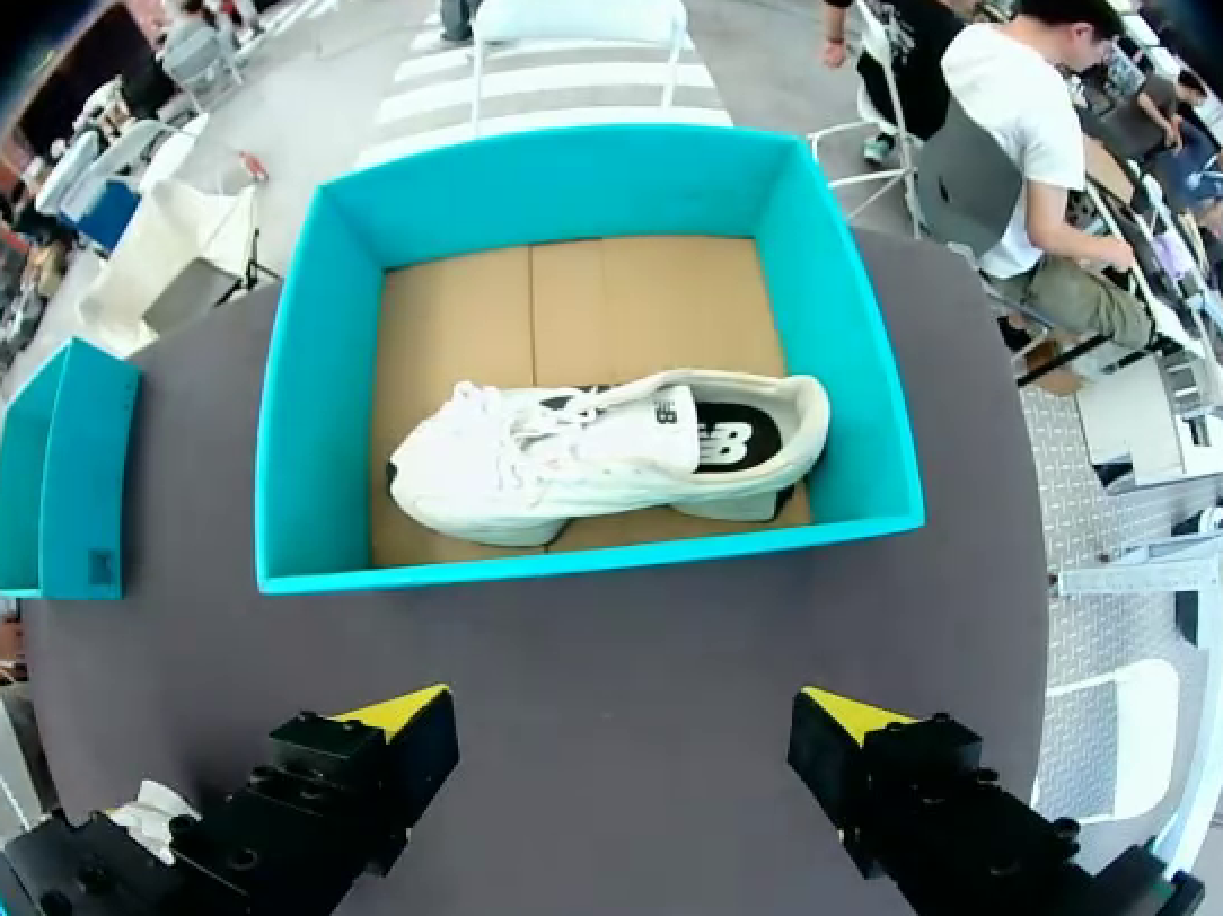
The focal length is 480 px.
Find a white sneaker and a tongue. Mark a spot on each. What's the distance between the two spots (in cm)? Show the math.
White sneaker: at (499, 465), depth ≈ 27.1 cm
Tongue: at (655, 429), depth ≈ 25.8 cm
Difference in the image plane ≈ 9.2 cm
Depth difference = 27.1 − 25.8 = 1.3 cm
Distance = √(difference in the image plane² + depth difference²) = √(9.2² + 1.3²) = 9.3 cm
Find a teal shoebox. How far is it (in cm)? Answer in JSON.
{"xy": [585, 181], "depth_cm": 30.0}
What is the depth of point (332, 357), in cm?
28.6
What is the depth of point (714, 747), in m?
0.342
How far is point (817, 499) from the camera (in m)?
0.349
